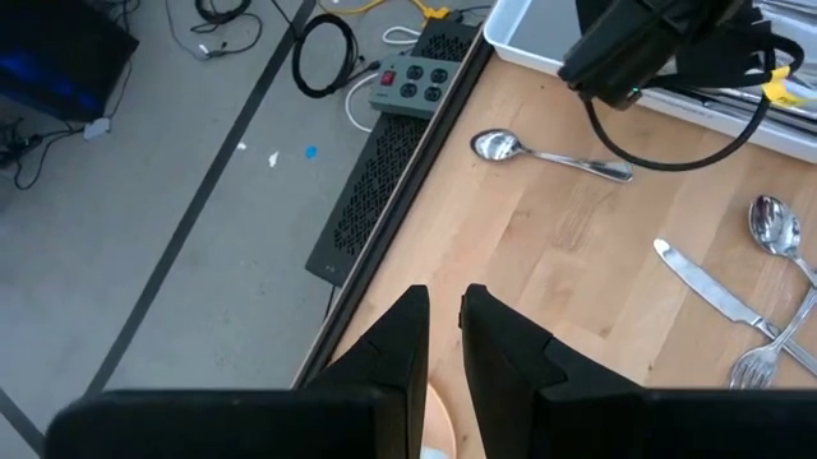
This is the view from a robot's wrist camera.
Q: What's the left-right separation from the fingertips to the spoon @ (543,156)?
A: 13.6cm to the right
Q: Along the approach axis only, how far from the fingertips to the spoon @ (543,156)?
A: around 37.1cm
